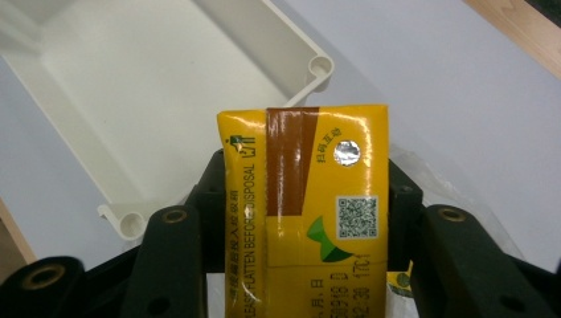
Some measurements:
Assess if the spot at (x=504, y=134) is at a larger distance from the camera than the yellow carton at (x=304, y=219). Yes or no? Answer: yes
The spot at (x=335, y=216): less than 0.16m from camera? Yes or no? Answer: yes
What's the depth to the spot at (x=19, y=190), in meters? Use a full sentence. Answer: Measured from the camera, the spot at (x=19, y=190) is 0.284m away.
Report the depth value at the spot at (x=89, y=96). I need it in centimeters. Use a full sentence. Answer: Looking through the camera, the spot at (x=89, y=96) is about 30.1cm away.
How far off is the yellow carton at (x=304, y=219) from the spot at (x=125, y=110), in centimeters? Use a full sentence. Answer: Between the spot at (x=125, y=110) and the yellow carton at (x=304, y=219), the distance is 28.4cm.
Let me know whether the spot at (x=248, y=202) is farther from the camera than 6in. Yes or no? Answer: no
